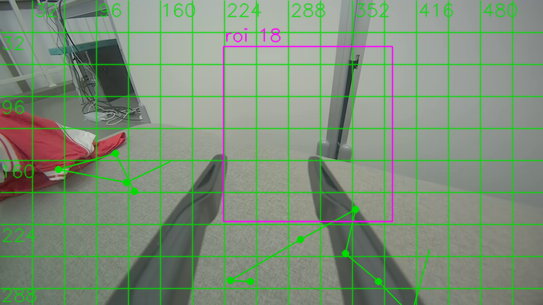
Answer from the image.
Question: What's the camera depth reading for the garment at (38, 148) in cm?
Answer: 30.1 centimeters.

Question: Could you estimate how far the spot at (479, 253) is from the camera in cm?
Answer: 20.3 centimeters.

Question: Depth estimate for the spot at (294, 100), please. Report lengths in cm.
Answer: 64.5 centimeters.

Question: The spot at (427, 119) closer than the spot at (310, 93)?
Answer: Yes.

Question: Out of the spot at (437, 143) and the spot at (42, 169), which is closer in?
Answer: The spot at (42, 169).

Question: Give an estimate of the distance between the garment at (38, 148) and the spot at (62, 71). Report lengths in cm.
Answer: 289.5 centimeters.

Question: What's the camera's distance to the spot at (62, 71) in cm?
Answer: 222.6 centimeters.

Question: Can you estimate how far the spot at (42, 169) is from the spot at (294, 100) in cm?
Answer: 58.1 centimeters.

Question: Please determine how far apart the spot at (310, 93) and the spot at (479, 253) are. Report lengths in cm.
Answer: 50.2 centimeters.

